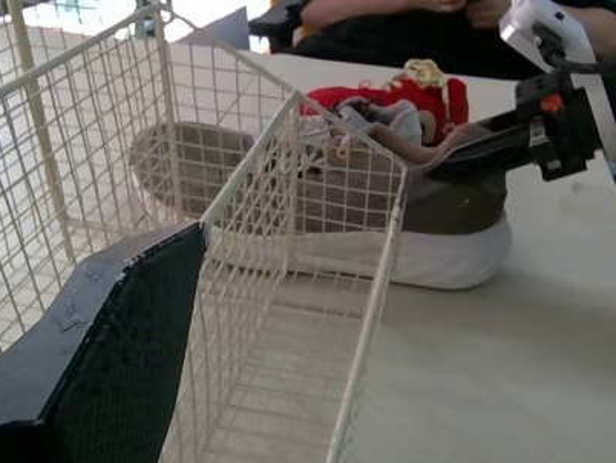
pixel 149,313 depth (from camera) ... 8 cm
lens-to-pixel 198,259 distance ... 10 cm
pixel 514,6 z distance from camera ... 34 cm
pixel 474,22 or pixel 72,393 farther away ... pixel 474,22
pixel 137,410 depth value ... 8 cm
